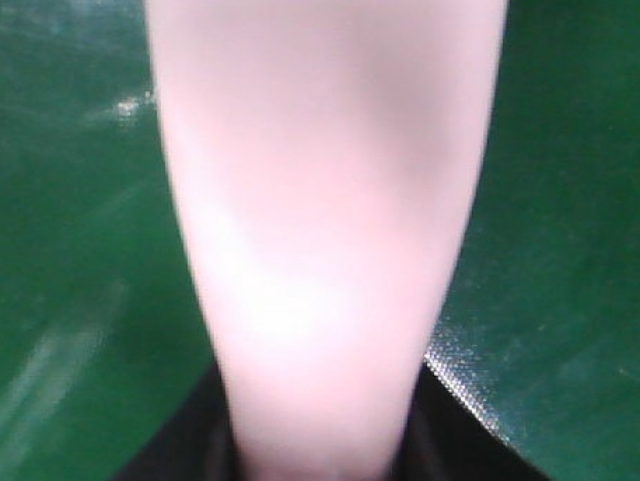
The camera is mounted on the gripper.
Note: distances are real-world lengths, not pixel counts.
### what is distance between the spot at pixel (212, 205) and the spot at pixel (637, 254)
about 4.4 inches

### If you measured from the camera, how much farther would the spot at pixel (551, 93) be than the spot at pixel (275, 145)?
about 2.3 inches

### In terms of depth, which comes first from the camera: the spot at pixel (637, 254) or the spot at pixel (212, 205)?
the spot at pixel (212, 205)

### how far between the spot at pixel (532, 104) and the spot at pixel (502, 303)
about 1.8 inches

### Estimate depth: the spot at pixel (66, 464).
about 7.2 inches

### How much is the distance from the spot at pixel (275, 145) to the spot at pixel (66, 464)?
about 5.4 inches

### From where this photo was taken, how far away is the spot at pixel (502, 303)?
about 6.3 inches

